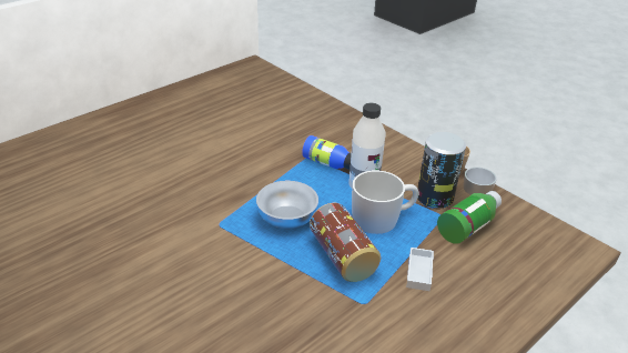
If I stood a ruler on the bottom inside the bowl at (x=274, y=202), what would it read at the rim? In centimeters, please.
About 4cm.
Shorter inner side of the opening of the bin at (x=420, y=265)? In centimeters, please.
About 3cm.
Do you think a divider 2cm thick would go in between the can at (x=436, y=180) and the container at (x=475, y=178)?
Yes.
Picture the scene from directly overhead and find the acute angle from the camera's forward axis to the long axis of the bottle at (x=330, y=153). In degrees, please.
About 61°.
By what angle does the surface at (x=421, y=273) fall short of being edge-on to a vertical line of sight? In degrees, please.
About 90°.
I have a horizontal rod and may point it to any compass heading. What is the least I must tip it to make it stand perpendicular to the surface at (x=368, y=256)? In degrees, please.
About 2°.
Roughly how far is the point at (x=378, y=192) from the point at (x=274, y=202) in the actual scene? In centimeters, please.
About 18cm.
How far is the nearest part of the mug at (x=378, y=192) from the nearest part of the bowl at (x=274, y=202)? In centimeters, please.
About 5cm.
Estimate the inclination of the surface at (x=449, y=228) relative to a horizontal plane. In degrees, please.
About 90°.
